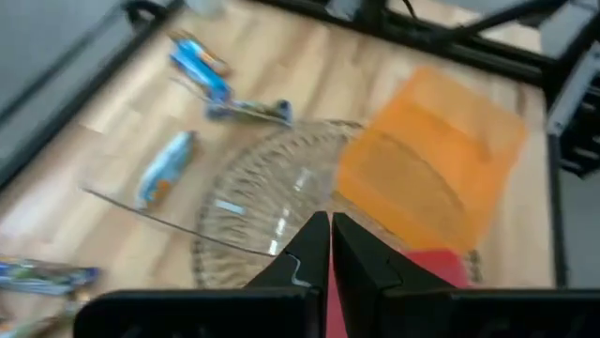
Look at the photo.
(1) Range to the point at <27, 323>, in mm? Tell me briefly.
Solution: The point at <27, 323> appears at a camera distance of 330 millimetres.
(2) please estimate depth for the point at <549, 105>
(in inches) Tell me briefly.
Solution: The camera sees the point at <549, 105> at a depth of 21.7 inches.
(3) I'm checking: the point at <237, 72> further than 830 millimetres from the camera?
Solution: nope
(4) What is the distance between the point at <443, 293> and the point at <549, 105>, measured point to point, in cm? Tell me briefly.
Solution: A string stretched from the point at <443, 293> to the point at <549, 105> would measure 68.9 centimetres.
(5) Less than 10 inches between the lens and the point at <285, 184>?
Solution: nope
